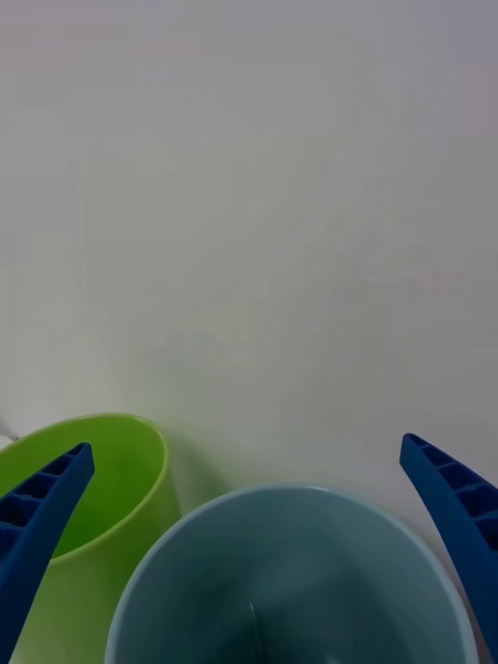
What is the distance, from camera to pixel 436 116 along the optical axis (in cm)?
16.2

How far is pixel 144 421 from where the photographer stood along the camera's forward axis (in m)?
0.354

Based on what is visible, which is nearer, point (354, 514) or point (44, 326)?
point (354, 514)

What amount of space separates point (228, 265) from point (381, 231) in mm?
98

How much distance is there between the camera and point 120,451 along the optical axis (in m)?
0.376

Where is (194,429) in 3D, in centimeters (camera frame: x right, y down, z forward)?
(-4.3, 8.0, 34.9)

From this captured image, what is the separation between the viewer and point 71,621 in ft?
0.860

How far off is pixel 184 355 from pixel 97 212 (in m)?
0.131

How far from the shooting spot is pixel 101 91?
26.6cm

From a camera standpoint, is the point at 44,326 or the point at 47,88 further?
the point at 44,326

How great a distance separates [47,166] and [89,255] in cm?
8.0

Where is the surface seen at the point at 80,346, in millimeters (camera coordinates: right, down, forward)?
(-169, 11, 420)

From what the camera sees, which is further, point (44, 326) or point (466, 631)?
point (44, 326)

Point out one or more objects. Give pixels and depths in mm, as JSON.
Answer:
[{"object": "light blue bin", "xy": [286, 576], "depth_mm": 276}, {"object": "lime green bin", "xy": [98, 519], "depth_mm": 398}]

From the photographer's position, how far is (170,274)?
29.1 cm

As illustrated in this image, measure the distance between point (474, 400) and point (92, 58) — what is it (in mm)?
303

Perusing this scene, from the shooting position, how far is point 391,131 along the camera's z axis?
0.567 ft

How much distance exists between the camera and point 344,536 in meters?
0.251
